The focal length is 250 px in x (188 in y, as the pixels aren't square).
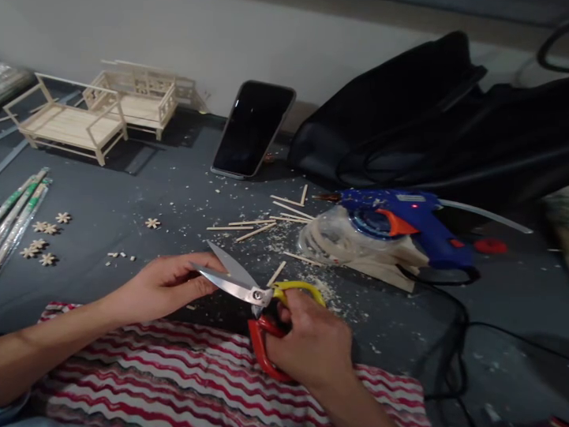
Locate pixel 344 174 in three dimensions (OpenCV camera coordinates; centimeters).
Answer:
(8.0, -7.4, 44.2)

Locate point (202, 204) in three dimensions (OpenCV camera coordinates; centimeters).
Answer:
(-12.1, -2.1, 37.5)

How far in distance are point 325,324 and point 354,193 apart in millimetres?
167

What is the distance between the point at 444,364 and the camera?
37.1 centimetres

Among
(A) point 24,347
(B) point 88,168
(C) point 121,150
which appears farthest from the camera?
(C) point 121,150

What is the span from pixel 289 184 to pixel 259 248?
0.550ft

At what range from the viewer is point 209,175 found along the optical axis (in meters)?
0.414

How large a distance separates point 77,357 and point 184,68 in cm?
73.7

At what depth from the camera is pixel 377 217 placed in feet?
1.038

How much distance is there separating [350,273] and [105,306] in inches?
12.72

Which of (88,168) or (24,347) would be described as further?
(88,168)

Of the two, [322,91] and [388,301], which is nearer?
[388,301]

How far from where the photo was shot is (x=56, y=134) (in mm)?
309

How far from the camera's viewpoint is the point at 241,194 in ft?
1.353

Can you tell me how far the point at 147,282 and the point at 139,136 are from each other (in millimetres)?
382

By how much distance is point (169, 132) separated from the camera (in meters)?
0.453

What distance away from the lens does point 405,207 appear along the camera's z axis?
0.987ft

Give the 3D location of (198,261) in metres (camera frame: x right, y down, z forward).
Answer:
(-0.075, 0.058, 0.215)

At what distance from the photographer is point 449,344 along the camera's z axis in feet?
1.285

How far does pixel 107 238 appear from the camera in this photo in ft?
0.929

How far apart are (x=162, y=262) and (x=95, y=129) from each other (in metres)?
0.322

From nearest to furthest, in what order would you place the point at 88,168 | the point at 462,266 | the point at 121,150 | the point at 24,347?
the point at 24,347
the point at 462,266
the point at 88,168
the point at 121,150

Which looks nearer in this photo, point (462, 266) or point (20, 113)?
point (462, 266)
